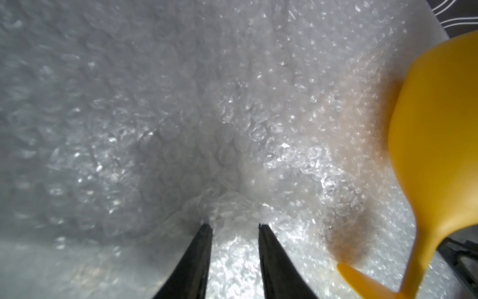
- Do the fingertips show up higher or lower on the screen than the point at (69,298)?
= higher
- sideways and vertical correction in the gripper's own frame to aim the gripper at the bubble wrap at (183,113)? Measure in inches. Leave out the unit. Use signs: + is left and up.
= (1.0, 2.5)
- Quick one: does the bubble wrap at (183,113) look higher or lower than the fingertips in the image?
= higher
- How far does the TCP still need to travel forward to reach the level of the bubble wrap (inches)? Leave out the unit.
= 0.7
